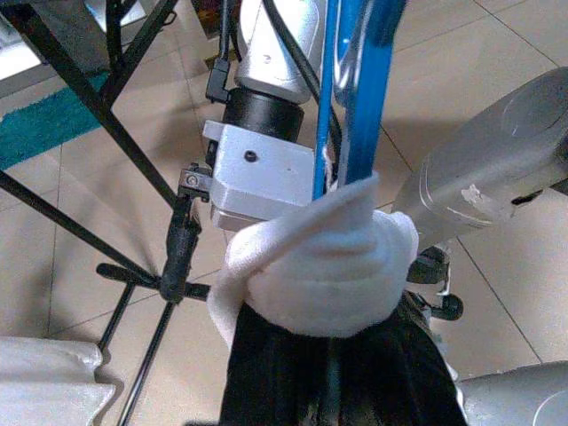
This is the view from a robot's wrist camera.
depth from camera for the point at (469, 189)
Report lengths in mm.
Around 349 mm
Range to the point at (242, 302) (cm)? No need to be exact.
Around 7 cm
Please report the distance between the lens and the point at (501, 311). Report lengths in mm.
Around 813 mm
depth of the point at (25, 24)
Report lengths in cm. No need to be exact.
Around 46 cm
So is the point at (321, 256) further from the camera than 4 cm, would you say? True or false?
True
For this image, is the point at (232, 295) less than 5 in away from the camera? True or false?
True
